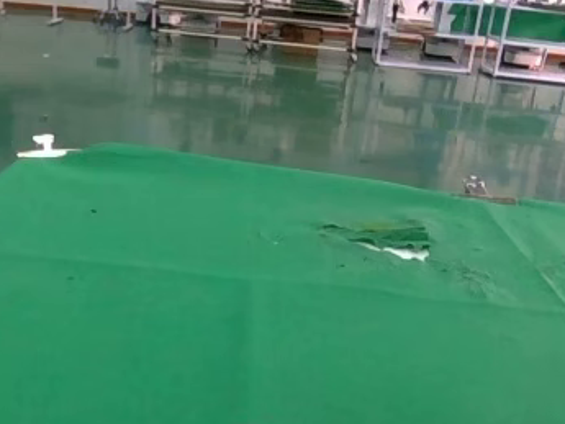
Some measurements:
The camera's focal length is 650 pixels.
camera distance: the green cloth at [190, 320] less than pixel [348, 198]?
Yes
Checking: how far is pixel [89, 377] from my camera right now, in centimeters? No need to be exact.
38 centimeters
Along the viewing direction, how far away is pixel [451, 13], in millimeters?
5438 millimeters
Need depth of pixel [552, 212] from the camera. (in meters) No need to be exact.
0.78 meters
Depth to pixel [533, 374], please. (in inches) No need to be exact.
18 inches
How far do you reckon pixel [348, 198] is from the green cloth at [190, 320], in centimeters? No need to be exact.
32 centimeters
